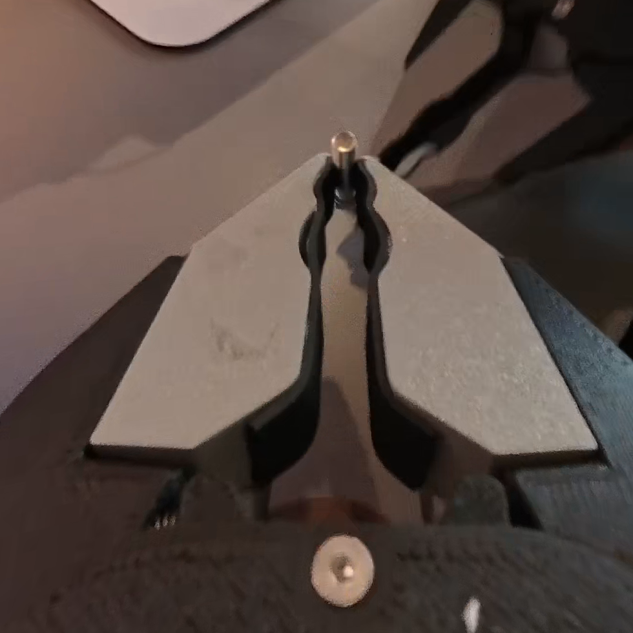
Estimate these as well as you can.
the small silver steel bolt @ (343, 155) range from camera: 12.5cm
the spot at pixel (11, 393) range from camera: 22.0cm
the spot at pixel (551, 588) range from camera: 5.4cm
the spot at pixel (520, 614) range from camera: 5.3cm
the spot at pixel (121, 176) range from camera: 25.0cm
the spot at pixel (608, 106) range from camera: 15.3cm
